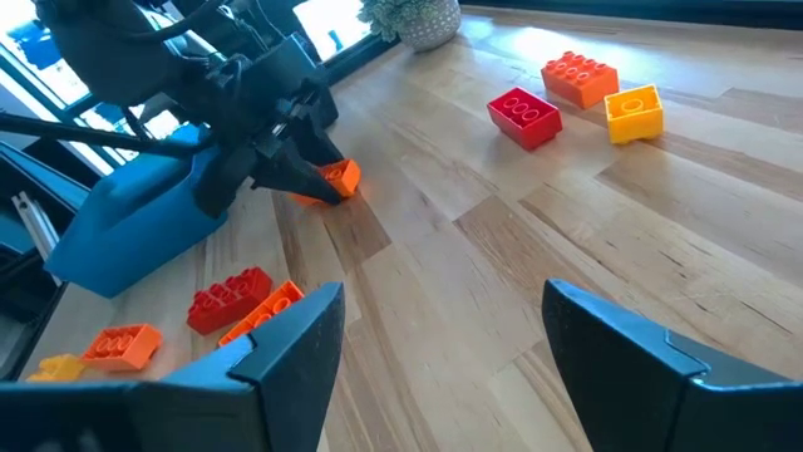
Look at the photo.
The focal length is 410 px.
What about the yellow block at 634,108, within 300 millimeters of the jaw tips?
yep
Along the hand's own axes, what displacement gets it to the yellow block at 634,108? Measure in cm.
14.0 right, 3.4 up and 18.6 forward
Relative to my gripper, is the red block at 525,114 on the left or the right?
right
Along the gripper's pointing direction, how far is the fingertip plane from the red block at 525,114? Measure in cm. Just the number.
23.9
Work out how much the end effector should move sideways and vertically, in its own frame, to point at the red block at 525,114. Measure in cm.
8.1 right and 2.5 up
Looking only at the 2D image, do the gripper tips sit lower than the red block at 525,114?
yep
